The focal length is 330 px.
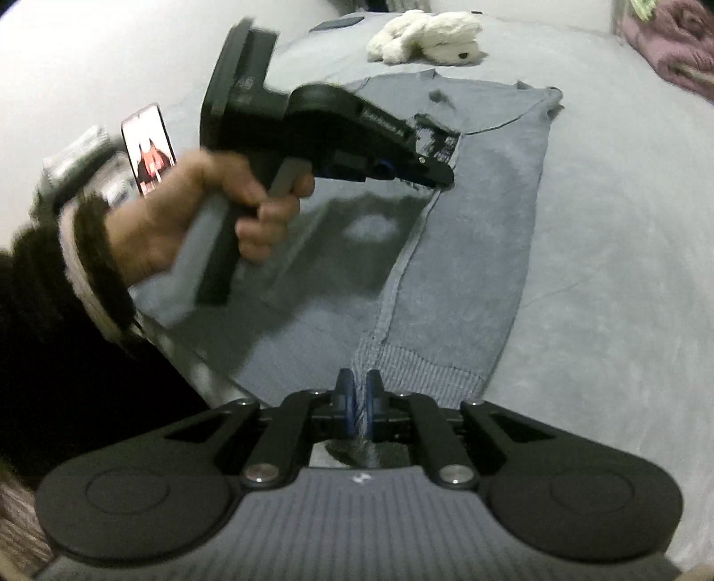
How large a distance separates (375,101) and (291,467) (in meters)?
0.499

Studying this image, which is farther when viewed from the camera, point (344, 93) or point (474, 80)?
point (474, 80)

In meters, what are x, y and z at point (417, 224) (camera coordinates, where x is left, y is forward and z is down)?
(-0.045, 0.250, -0.055)

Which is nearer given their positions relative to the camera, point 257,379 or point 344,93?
point 344,93

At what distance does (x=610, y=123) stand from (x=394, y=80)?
35.6 centimetres

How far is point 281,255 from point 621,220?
0.296m

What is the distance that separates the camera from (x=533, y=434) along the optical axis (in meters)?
0.068

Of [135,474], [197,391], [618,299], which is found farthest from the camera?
[197,391]

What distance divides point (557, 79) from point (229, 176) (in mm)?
597

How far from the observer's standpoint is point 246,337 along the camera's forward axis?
0.227 metres

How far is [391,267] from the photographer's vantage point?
0.772ft

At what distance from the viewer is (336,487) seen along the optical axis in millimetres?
54

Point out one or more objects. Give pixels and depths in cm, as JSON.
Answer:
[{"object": "grey sweater", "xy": [469, 250], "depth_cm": 22.7}]

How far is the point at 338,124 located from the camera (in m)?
0.162

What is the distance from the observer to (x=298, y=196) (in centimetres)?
20.6

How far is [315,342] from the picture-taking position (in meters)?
0.213

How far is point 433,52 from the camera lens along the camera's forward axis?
52.0cm

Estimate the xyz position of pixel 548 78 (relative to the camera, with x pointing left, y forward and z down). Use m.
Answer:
(-0.337, 0.428, -0.390)
